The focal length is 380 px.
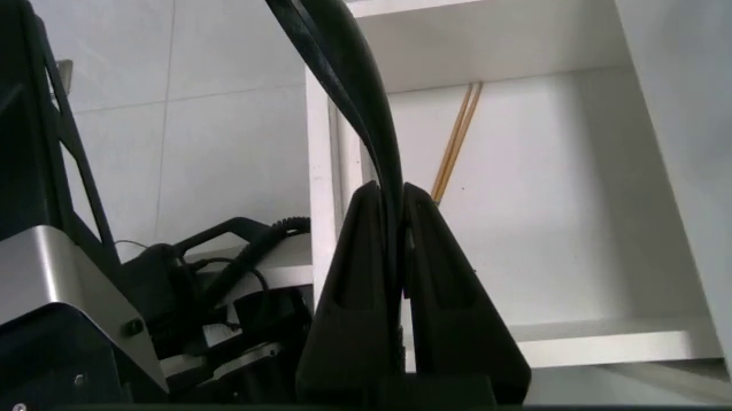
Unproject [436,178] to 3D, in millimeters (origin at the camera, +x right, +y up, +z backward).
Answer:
(78, 30, -423)

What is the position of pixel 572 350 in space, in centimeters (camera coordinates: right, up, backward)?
(13.8, -9.8, -25.0)

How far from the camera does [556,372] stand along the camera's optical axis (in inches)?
17.07

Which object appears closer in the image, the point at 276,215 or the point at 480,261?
the point at 480,261

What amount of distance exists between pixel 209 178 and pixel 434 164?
65.4cm

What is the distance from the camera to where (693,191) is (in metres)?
0.21

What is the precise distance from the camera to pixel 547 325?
371 mm

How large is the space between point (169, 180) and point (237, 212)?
210 millimetres

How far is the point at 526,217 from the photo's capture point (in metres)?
0.41

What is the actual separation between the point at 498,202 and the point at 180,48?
0.98 meters

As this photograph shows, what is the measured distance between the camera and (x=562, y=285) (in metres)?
0.38

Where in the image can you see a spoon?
[344, 79]

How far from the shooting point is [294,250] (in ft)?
1.93

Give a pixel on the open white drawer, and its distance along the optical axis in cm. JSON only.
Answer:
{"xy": [551, 206], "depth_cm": 40.4}

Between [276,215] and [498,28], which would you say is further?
[276,215]

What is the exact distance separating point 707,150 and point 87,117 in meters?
1.27

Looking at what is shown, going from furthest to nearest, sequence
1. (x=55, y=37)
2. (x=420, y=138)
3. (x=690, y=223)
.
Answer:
(x=55, y=37) > (x=420, y=138) > (x=690, y=223)

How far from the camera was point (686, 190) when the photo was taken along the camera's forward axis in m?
0.22

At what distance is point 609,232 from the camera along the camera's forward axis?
15.30 inches
